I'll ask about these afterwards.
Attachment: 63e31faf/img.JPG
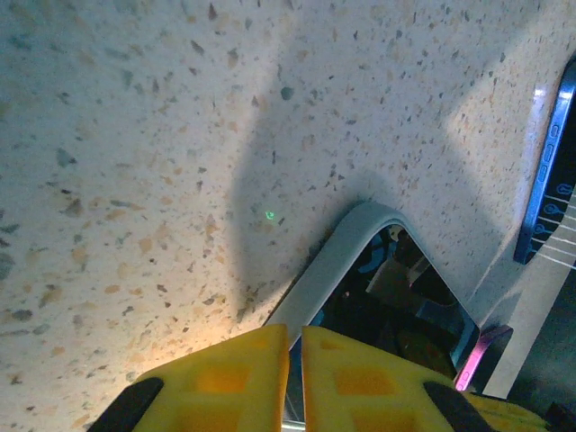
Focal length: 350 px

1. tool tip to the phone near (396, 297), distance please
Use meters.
approximately 0.046 meters
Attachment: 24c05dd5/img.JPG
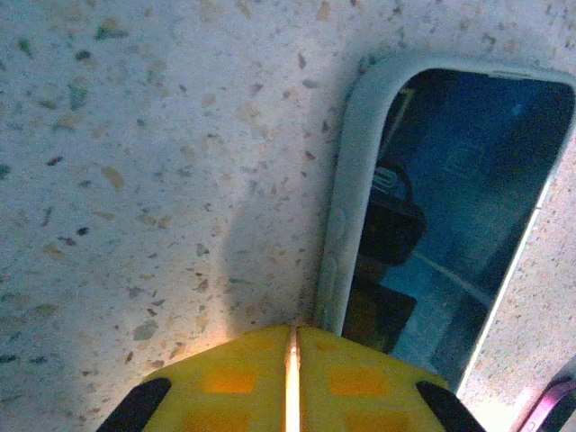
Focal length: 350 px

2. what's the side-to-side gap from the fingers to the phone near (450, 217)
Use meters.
0.046 meters right
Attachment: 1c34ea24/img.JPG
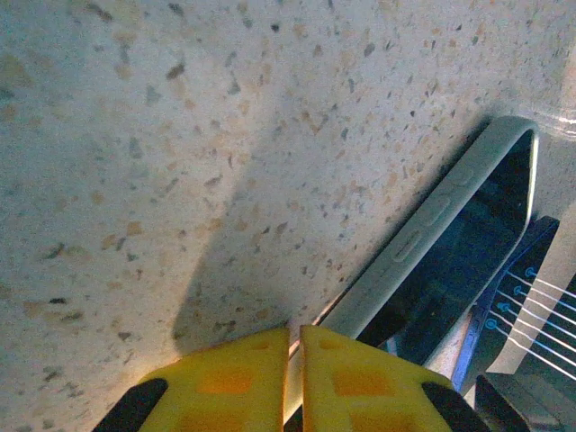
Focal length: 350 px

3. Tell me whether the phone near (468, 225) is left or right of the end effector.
right
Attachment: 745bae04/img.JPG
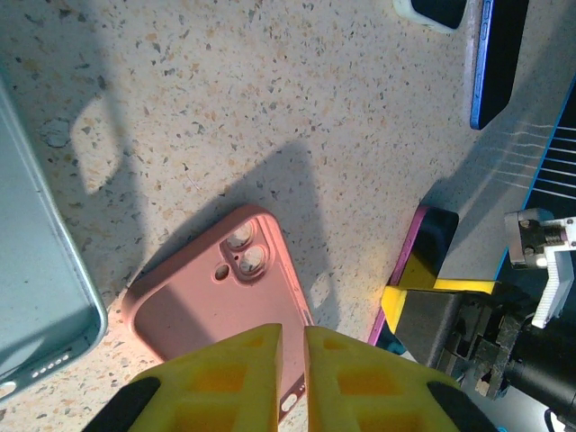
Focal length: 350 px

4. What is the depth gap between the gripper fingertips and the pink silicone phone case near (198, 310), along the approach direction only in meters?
approximately 0.052 meters
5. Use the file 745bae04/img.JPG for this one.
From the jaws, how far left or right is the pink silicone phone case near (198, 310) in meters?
0.042 meters left
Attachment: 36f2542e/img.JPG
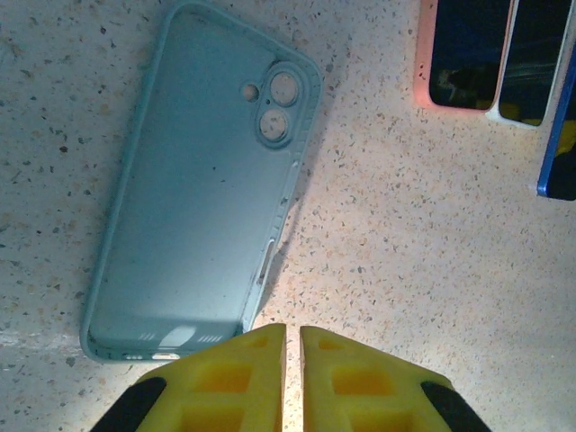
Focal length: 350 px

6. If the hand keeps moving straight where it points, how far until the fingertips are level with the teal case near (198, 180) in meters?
approximately 0.077 meters
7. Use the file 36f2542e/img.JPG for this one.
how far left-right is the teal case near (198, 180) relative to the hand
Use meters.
0.042 meters left
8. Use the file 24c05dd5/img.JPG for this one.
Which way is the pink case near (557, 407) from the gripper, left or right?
right
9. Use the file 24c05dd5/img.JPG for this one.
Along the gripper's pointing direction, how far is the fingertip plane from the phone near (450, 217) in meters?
approximately 0.024 meters
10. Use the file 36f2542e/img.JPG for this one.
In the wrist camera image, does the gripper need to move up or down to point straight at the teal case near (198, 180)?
up
